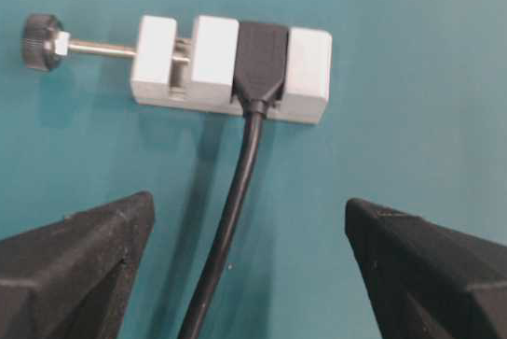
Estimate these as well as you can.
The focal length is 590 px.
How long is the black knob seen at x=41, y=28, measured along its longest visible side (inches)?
Around 0.7 inches.

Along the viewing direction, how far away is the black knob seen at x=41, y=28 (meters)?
Around 0.194 meters.

